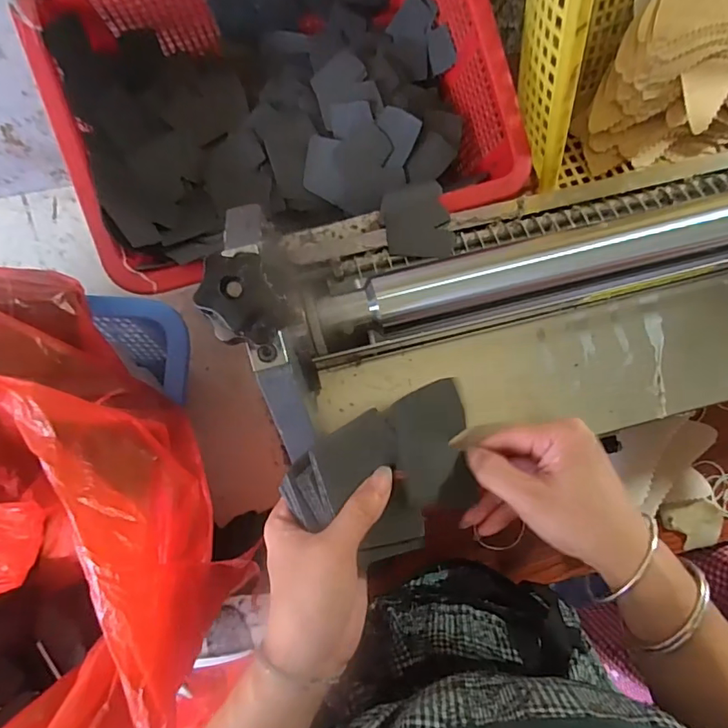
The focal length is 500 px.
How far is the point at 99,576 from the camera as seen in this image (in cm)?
29.1

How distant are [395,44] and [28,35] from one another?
1.085ft

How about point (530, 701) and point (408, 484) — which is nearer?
point (530, 701)

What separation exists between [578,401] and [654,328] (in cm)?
8.5

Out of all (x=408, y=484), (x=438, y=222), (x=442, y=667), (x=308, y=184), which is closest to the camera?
(x=408, y=484)

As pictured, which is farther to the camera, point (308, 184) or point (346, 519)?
point (308, 184)

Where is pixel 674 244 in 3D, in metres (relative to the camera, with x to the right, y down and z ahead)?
(0.226, -0.085, 0.355)

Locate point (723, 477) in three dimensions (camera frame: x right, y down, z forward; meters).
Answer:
(0.429, 0.136, 0.554)

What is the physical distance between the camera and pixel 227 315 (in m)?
0.239

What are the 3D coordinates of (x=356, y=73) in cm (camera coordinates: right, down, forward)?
(-0.4, -29.0, 53.1)

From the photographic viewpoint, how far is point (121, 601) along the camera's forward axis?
0.973 ft

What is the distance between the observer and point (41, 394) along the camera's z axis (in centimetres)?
30.3

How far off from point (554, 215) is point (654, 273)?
3.99 inches

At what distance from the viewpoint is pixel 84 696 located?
32.4 centimetres

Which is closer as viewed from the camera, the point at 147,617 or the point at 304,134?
the point at 147,617

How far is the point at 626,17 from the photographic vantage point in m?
0.537

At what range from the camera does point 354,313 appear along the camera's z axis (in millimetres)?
337

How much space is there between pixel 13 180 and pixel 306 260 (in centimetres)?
53.2

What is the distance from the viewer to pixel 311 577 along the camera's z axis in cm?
26.7

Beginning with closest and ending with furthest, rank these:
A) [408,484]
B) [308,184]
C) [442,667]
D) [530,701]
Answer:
[530,701] → [408,484] → [442,667] → [308,184]

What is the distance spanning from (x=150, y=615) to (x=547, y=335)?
33.3 cm

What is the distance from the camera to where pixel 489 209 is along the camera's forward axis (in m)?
0.446

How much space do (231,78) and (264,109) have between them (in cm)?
5.8
